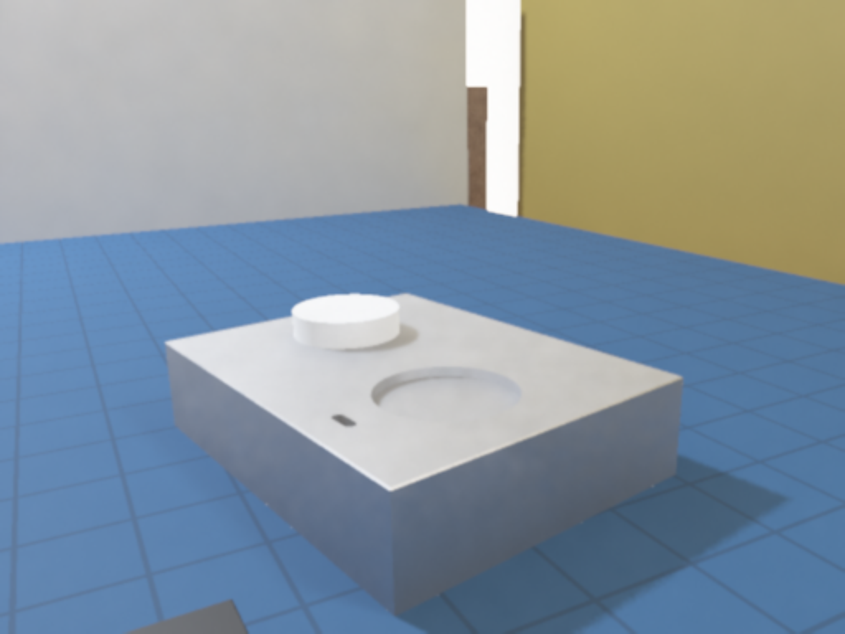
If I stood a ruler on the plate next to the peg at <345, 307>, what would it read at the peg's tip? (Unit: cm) Approximately 1 centimetre
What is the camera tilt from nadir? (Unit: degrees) Approximately 74°
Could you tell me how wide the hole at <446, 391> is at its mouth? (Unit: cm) Approximately 5 centimetres
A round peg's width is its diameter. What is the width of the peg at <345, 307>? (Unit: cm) Approximately 5 centimetres
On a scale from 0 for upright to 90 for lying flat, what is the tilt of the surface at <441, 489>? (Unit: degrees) Approximately 0°
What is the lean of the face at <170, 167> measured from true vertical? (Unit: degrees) Approximately 0°
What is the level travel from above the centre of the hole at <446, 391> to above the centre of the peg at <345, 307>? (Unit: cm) Approximately 8 centimetres
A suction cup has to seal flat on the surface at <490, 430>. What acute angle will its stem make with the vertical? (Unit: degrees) Approximately 0°
